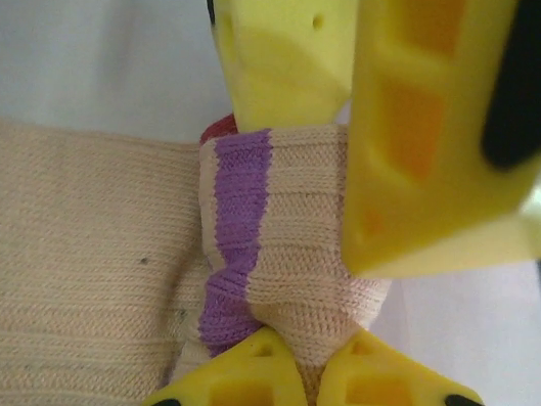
how far left-right is the purple-striped cuff near (284, 257) relative to the hand left: 6 mm
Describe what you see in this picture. Yellow gripper parts surround a piece of beige knitted fabric with a coloured band, lying on a pale surface.
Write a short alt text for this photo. Close-up of yellow gripper parts around a beige knitted item.
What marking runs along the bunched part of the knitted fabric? A purple stripe runs along it.
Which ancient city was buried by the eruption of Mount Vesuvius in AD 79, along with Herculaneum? Pompeii was buried by that eruption.
